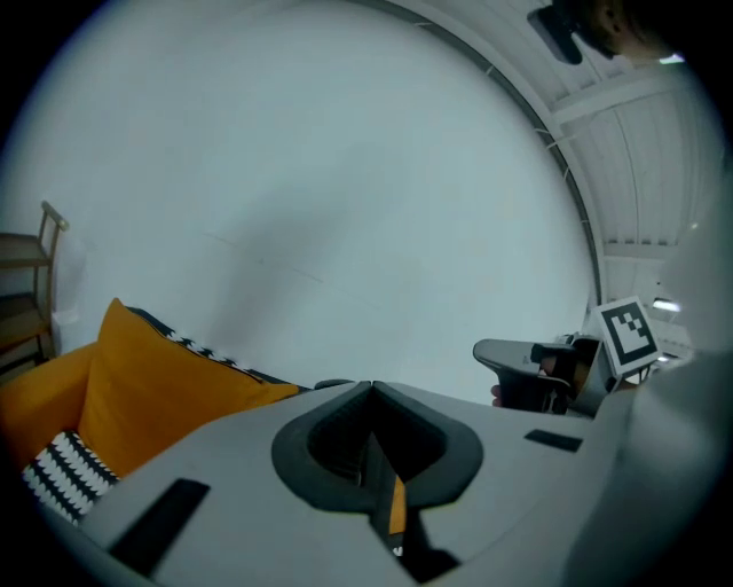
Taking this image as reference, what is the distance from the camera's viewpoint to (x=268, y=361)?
1.414ft

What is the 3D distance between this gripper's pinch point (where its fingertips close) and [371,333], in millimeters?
416

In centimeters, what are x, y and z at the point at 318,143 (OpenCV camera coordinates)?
(-14.7, -44.9, 40.5)

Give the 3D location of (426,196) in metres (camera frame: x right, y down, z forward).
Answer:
(0.202, -0.344, 0.538)

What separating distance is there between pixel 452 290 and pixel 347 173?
53.9cm

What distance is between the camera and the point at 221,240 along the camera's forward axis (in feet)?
1.175

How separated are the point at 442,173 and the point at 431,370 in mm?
768

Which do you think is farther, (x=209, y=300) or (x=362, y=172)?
(x=362, y=172)

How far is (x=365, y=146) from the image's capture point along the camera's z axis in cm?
44.9

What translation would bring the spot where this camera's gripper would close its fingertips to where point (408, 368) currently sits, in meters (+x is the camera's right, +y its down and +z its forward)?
(0.134, 0.209, 0.475)

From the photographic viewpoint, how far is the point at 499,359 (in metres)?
0.149

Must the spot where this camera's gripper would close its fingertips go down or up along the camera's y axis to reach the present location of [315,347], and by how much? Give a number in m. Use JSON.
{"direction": "down", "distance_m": 0.097}

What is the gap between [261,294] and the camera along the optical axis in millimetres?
409

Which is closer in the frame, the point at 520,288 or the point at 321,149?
the point at 321,149

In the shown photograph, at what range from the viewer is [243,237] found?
378 mm

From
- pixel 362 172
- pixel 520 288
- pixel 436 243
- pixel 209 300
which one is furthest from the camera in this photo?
pixel 520 288

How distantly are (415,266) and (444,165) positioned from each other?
439 millimetres

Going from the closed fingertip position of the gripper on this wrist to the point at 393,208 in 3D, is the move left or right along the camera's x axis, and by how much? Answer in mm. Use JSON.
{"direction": "right", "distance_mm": 69}

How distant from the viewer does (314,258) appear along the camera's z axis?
1.455 ft

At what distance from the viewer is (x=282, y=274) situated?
0.421 meters

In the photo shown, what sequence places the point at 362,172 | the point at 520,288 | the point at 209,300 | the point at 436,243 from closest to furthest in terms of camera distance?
the point at 209,300
the point at 362,172
the point at 436,243
the point at 520,288

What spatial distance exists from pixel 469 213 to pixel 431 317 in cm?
45.1

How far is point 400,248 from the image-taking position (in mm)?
524

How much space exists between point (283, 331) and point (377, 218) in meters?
0.421

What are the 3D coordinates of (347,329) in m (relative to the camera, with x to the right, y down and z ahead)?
(-0.061, 0.100, 0.494)

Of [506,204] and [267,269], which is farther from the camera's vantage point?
[506,204]

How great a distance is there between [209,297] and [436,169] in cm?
85.0
